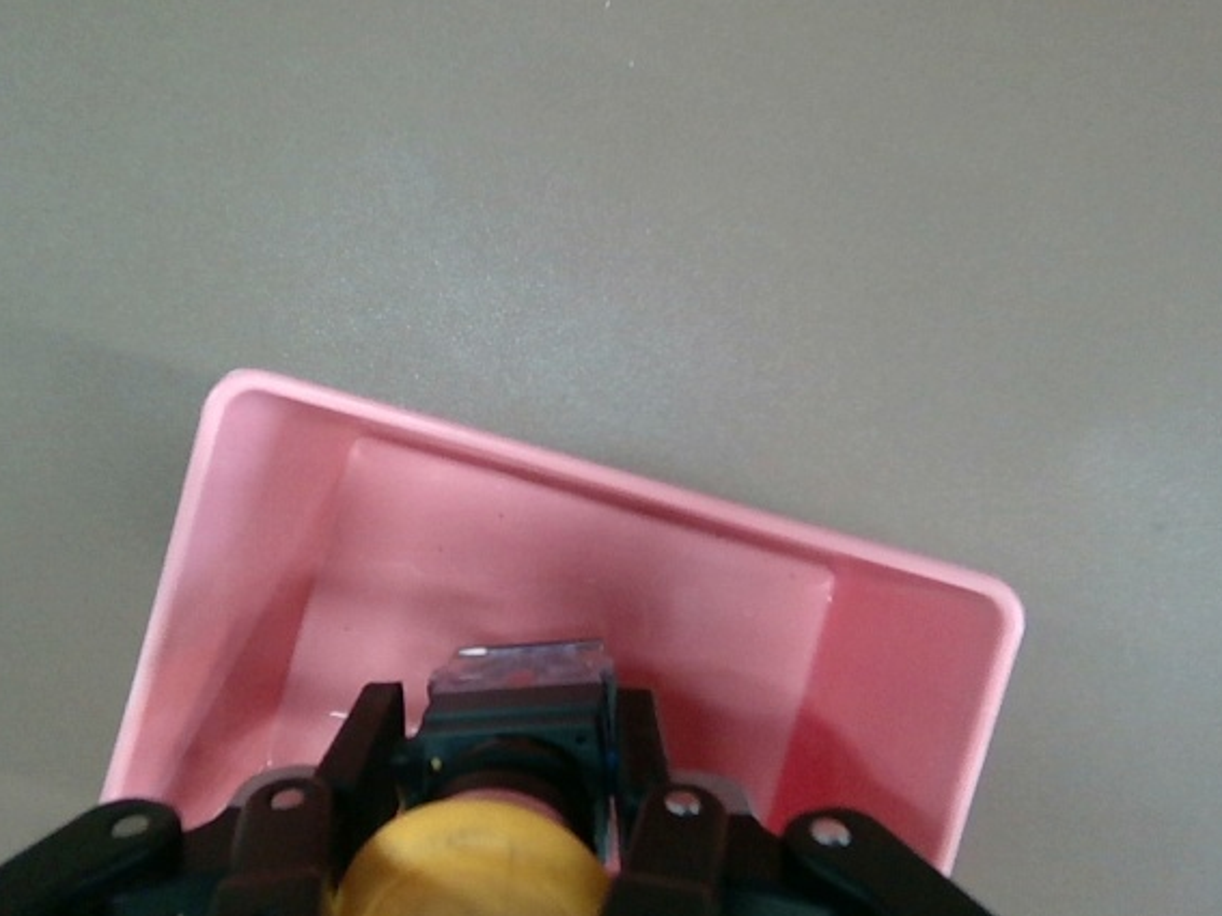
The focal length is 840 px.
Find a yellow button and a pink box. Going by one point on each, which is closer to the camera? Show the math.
Yellow button: pixel (477, 880), depth ≈ 10.7 cm
Pink box: pixel (886, 658), depth ≈ 18.5 cm
Comparison: 10.7 < 18.5
Closer to the camera: yellow button
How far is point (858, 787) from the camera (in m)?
0.182
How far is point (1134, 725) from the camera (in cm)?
21.4
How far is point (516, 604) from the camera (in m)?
0.213
